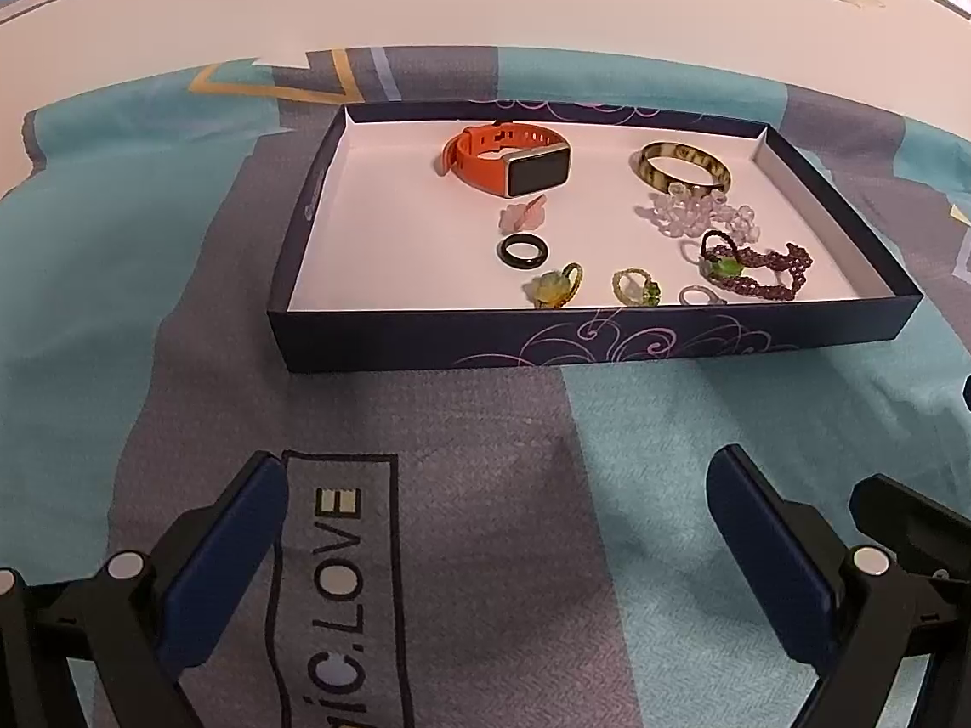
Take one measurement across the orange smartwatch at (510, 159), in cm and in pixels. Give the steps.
Real span ≈ 7.1 cm
Edge pixels: (443, 150), (569, 168)
Span in the image = √((569 − 443)² + (168 − 150)²) = 127 px
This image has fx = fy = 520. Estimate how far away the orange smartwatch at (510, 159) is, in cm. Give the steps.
Depth = focal length × real span / span in the image = 520 × 7.1 / 127 = 29.1 cm
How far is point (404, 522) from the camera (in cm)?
15.0
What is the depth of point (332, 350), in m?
0.181
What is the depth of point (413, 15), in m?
0.340
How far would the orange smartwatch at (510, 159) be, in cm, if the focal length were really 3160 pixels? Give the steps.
Depth = focal length × real span / span in the image = 3160 × 7.1 / 127 = 176.7 cm
